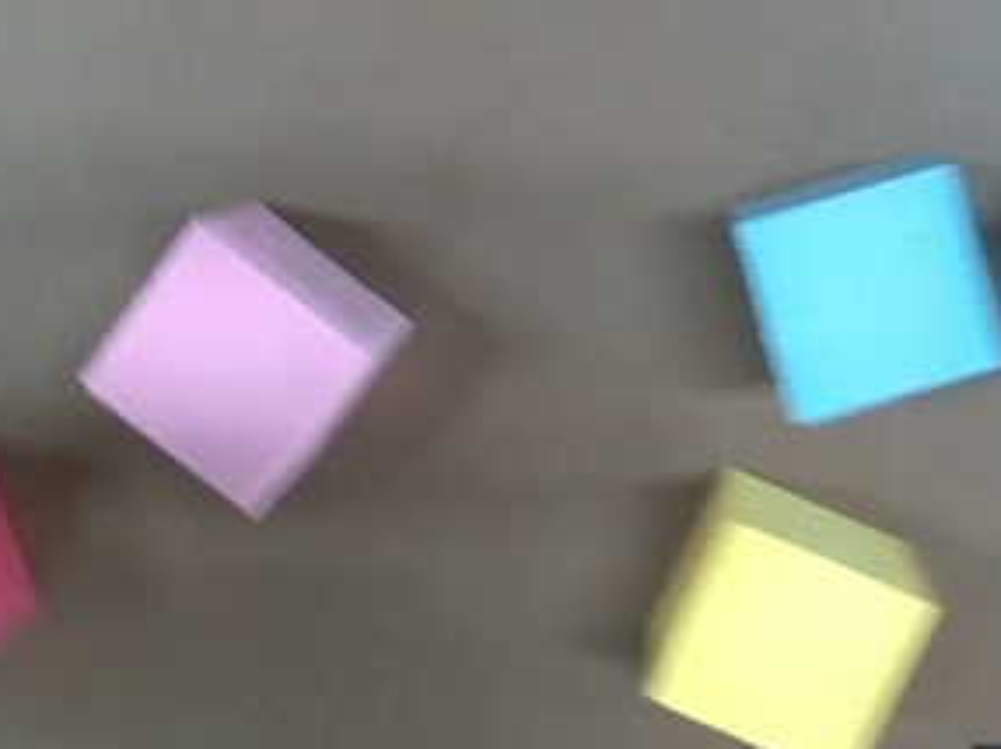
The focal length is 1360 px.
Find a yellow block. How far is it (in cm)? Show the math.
Pixel: (792, 631)
Opposite edges: (741, 739), (841, 515)
Apparent size = √((841 - 741)² + (739 - 515)²) = 245 px
Actual size ≈ 7.5 cm
Distance = focal length · actual size / apparent size = 1360 · 7.5 / 245 = 41.6 cm
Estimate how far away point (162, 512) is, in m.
0.452
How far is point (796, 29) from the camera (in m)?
0.424
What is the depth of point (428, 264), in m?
0.439
